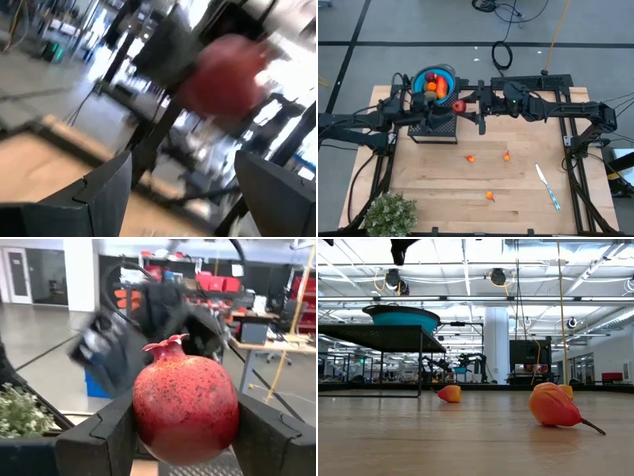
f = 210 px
Q: Gripper aimed at the held ball at pixel (227, 72), within 2cm?
Options: Yes | No
A: No
Q: How far must I push the gripper forward so the fingertips line up with the held ball at pixel (227, 72) in centimeters? A rough figure will do.
A: 1cm
